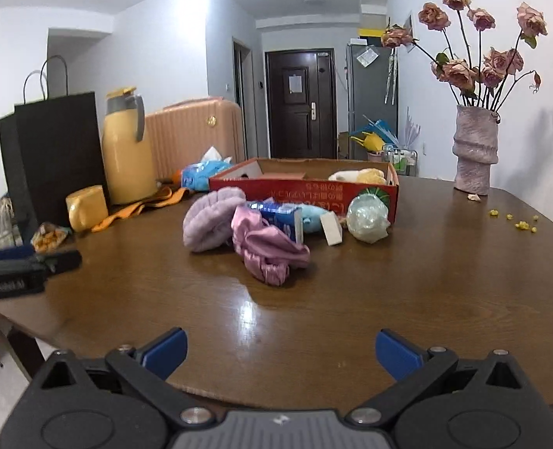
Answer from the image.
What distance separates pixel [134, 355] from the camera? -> around 8.5 centimeters
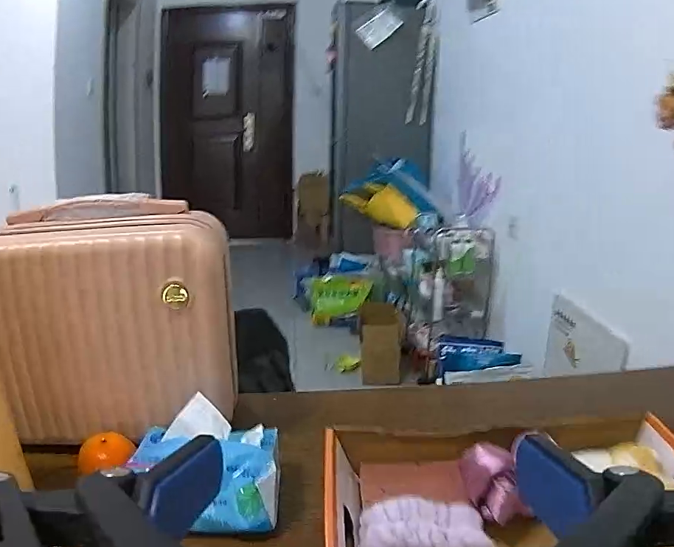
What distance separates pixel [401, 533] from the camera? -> around 37.8 centimeters
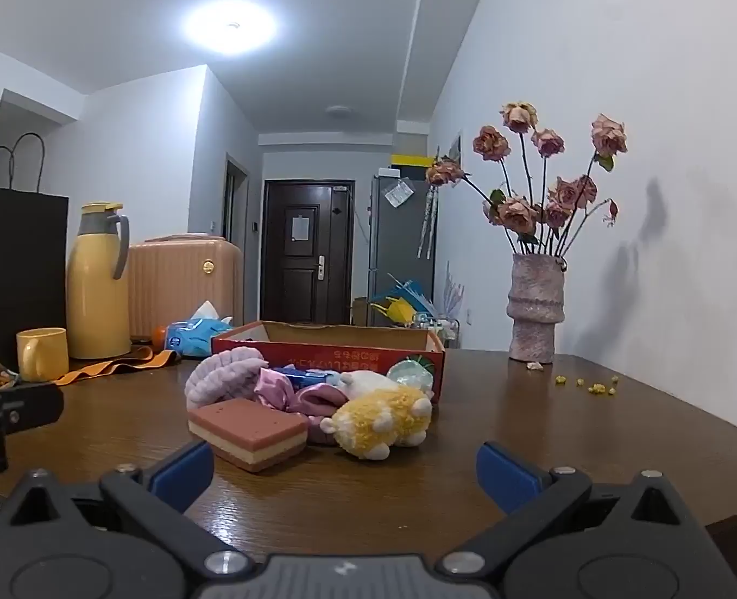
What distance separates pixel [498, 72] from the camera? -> around 167.9 centimeters
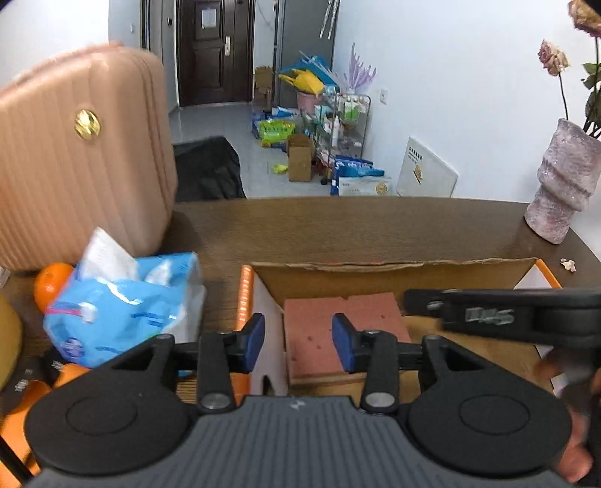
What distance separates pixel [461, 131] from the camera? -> around 91.1 centimeters
